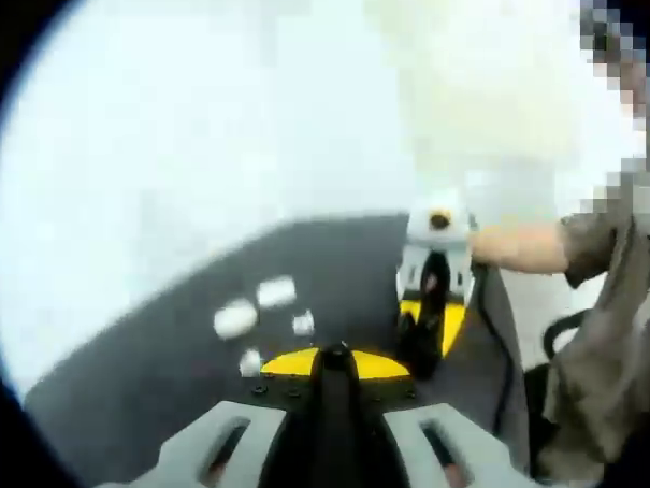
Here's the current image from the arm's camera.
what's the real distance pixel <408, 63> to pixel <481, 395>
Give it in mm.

It's about 849 mm.

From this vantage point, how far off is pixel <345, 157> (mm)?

It's about 786 mm away.

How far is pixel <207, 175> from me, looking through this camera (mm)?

It's roughly 618 mm from the lens.

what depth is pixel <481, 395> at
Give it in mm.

Pixel <481, 395> sits about 118 mm away.

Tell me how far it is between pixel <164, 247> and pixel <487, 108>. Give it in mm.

Just about 1037 mm.

